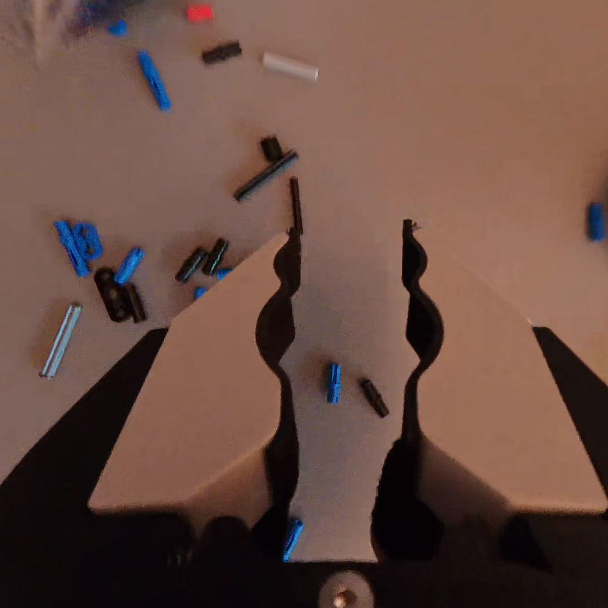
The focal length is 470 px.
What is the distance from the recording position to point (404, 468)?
198 millimetres

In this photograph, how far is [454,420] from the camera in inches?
2.89

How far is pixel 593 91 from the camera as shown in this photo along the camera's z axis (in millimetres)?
183

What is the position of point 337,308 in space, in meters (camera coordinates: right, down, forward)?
(0.016, 0.001, 0.198)

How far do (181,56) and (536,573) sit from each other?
8.35 inches

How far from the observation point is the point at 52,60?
0.661 ft

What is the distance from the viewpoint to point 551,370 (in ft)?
0.264

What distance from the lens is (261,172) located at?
0.639 ft

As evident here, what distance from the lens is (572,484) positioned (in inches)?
2.49

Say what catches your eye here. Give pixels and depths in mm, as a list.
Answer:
- worktop (519, 21): 184 mm

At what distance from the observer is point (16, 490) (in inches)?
2.76

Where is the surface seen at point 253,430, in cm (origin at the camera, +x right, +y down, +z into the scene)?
(-0.7, 1.9, 7.5)
